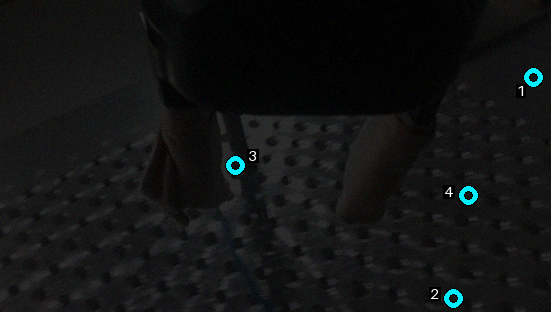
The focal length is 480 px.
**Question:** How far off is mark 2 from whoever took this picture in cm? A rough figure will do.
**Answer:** roughly 20 cm

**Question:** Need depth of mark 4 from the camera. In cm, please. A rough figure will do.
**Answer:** roughly 23 cm

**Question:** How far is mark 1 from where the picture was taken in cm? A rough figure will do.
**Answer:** roughly 29 cm

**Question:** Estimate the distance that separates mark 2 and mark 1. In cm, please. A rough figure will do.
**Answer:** roughly 16 cm

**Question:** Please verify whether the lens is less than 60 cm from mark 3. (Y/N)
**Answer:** Y

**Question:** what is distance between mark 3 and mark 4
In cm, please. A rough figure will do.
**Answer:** roughly 12 cm

